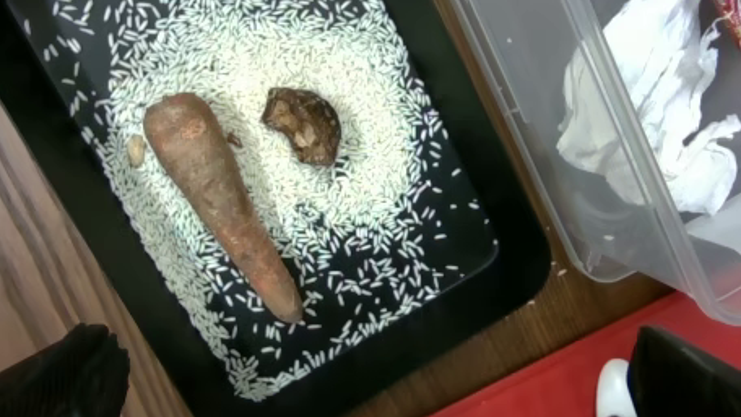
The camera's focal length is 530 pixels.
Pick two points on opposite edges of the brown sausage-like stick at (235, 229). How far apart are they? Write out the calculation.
True size ≈ 12.3 cm
Edge pixels: (164, 98), (286, 321)
Apparent size = √((286 − 164)² + (321 − 98)²) = 254 px
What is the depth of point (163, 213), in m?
0.26
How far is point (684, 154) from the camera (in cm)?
30.0
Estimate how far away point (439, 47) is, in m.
0.26
